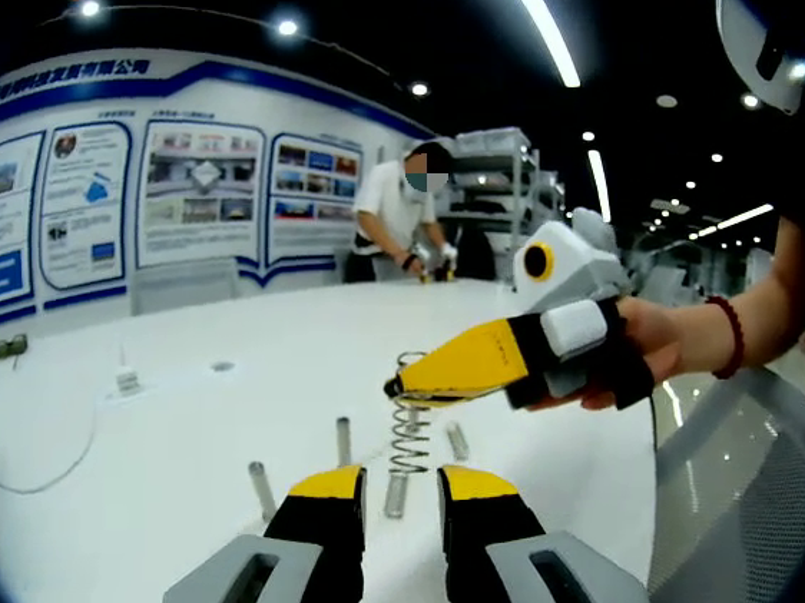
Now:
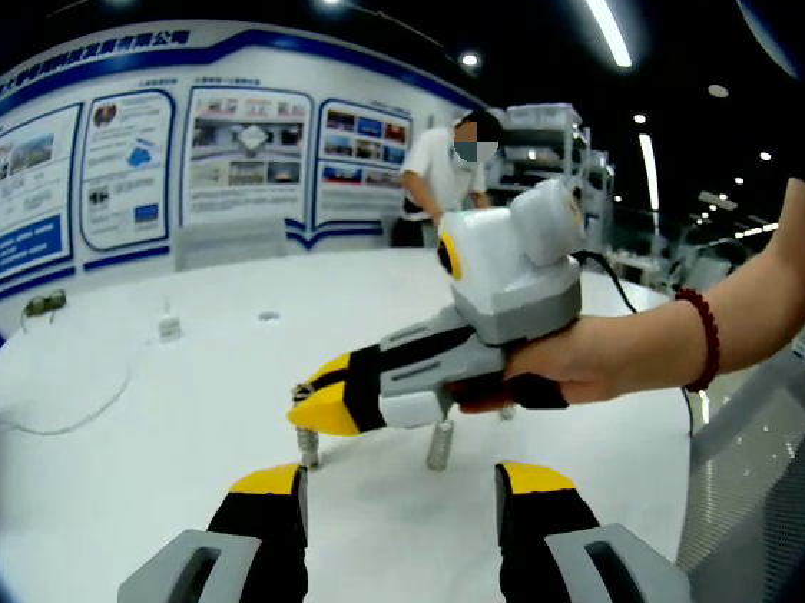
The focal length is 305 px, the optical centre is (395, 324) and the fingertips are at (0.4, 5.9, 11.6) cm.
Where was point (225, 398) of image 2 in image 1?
[187, 456]
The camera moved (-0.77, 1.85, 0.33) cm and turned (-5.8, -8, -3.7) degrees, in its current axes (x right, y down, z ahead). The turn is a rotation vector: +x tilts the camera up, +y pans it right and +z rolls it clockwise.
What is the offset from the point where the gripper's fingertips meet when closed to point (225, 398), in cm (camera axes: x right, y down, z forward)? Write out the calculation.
In image 1: (187, 456)
Lens distortion: too large to triangulate
Depth: about 26.8 cm
Right of the camera: about -17.2 cm
Down from the camera: about 7.6 cm
Offset = (right, down, depth) - fingertips = (-17.2, 7.6, 26.8) - (0.4, 5.9, 11.6) = (-17.6, 1.7, 15.2) cm
Would closing now pinch that exact spot? no
